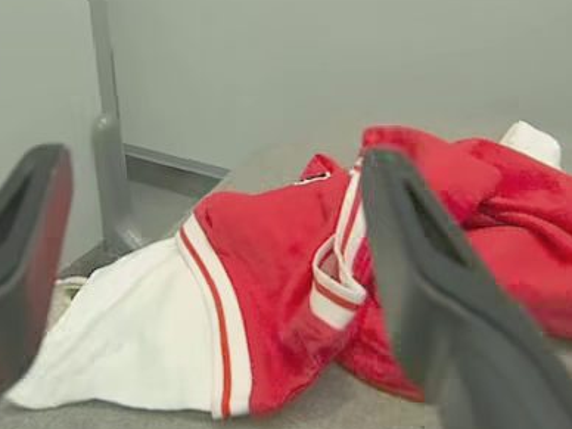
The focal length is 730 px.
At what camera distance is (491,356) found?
0.251ft

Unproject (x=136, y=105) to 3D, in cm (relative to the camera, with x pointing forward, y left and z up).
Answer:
(108.4, 22.8, 16.7)

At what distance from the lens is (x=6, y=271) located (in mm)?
77

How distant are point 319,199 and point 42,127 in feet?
1.486

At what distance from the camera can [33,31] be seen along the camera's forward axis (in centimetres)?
68.9

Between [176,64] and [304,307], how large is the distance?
760 millimetres

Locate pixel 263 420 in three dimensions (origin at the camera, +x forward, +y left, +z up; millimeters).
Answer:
(318, 10, -87)

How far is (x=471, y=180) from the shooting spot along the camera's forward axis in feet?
1.255

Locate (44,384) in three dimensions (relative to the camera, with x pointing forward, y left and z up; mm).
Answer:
(347, 116, -82)

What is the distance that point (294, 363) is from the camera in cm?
31.9

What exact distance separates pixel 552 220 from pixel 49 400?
0.261 meters

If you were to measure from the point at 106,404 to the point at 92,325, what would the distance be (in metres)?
0.066

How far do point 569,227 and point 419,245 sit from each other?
32.0 centimetres

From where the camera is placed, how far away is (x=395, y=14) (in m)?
0.853

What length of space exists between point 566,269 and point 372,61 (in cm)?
58.5

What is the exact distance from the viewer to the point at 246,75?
0.978m

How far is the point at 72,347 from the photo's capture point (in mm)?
372

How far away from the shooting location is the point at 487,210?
0.390 m
